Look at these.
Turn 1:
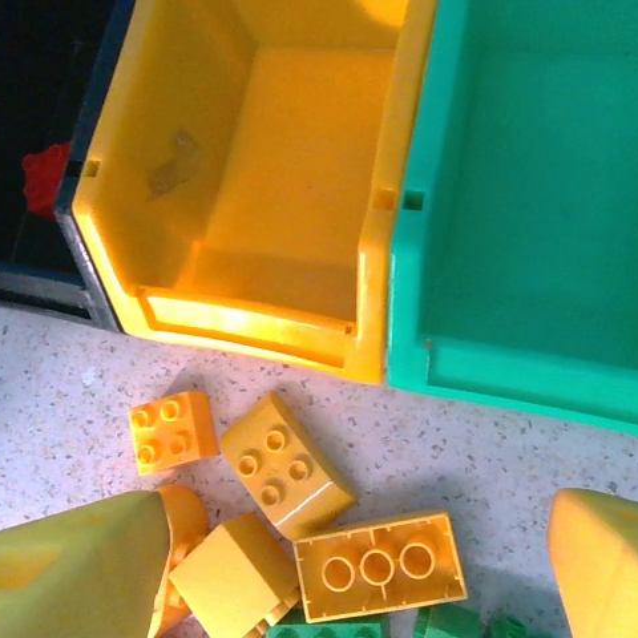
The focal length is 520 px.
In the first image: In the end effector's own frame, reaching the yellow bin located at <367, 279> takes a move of 0.00 metres to the right, 0.01 metres up and 0.09 metres forward.
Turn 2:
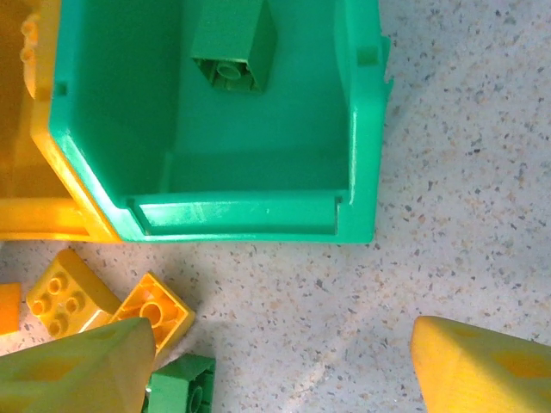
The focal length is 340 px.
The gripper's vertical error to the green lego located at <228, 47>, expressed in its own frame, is 0.07 metres up.
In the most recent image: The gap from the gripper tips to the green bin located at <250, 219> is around 0.06 metres.
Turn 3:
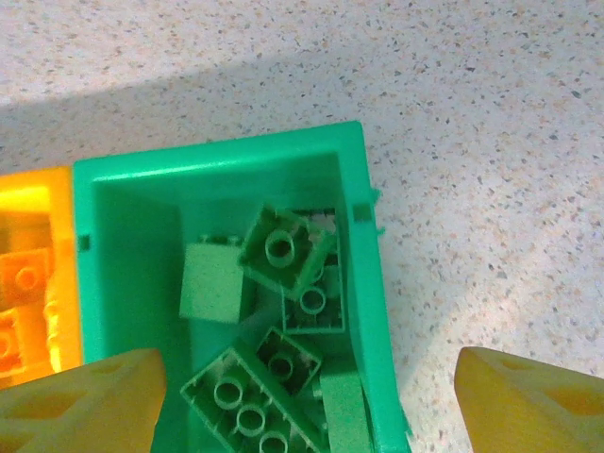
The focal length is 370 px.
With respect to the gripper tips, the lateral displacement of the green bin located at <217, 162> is 0.04 metres to the left.
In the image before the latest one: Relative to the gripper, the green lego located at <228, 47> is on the left.
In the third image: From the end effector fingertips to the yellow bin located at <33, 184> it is 0.14 metres.
